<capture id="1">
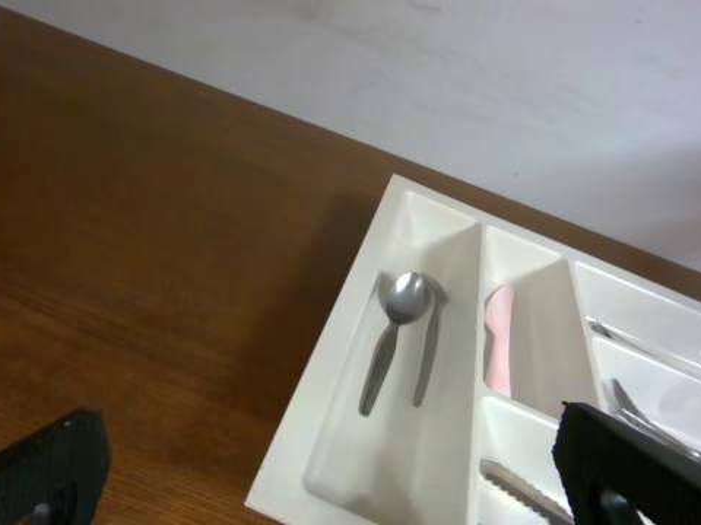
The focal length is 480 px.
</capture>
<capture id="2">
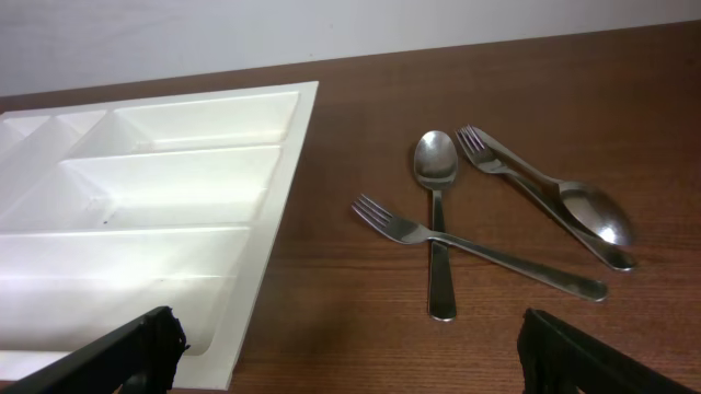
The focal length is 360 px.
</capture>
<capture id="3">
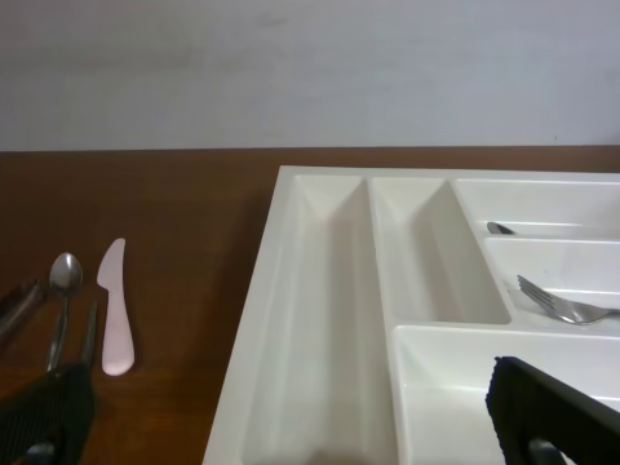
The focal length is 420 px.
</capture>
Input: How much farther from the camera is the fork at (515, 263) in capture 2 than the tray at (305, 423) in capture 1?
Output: 3.6 inches
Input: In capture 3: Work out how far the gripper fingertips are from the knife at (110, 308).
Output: About 11.4 inches
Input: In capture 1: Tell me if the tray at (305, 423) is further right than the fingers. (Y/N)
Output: N
